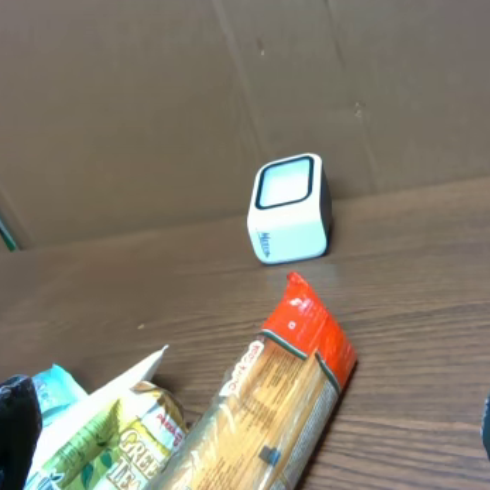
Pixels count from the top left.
Left of the end effector or right of it, where's the green packet seen at <109, 442>?
Answer:
left
In the wrist cam, what up/down offset separates the end effector's pointing axis from the pasta packet seen at <253, 438>?
Answer:
15.3 cm down
Advance the TCP 30 cm along its approach direction: would it remain short of the pasta packet seen at <253, 438>?
Answer:
no
